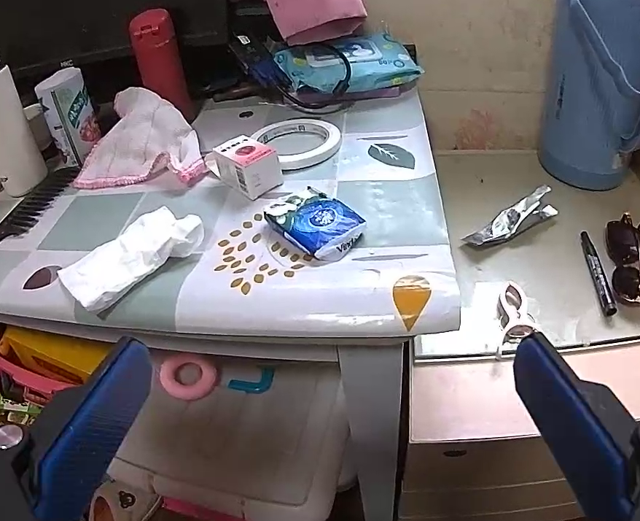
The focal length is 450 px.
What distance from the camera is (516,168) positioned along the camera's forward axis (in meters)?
0.64

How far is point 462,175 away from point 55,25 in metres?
0.66

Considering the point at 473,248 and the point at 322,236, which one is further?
the point at 473,248

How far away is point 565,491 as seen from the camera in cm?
52.6

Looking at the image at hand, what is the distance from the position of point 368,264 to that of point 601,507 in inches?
10.44

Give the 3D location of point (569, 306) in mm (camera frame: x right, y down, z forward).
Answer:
(275, 56, 443)

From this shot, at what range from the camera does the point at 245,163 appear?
0.39 metres

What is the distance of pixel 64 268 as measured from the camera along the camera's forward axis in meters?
0.37

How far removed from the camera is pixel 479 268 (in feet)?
1.65

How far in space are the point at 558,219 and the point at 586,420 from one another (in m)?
0.55

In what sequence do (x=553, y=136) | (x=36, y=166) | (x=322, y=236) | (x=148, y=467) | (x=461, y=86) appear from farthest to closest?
(x=461, y=86) > (x=553, y=136) > (x=36, y=166) > (x=148, y=467) > (x=322, y=236)

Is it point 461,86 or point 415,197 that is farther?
point 461,86

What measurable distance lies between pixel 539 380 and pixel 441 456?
14.41 inches

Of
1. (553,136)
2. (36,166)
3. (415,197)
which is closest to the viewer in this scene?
(415,197)

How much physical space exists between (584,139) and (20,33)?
0.86 m

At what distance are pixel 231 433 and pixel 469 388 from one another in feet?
0.83

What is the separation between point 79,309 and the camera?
1.093ft

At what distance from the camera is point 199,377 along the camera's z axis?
0.51 meters

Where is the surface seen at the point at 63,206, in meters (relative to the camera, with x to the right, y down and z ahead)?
(-0.298, -0.056, 0.457)

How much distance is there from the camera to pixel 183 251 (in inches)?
13.96

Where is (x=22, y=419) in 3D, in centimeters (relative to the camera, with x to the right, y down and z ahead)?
(-58.2, 32.8, 70.4)

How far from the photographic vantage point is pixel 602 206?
553 mm

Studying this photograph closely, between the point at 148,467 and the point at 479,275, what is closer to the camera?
the point at 148,467
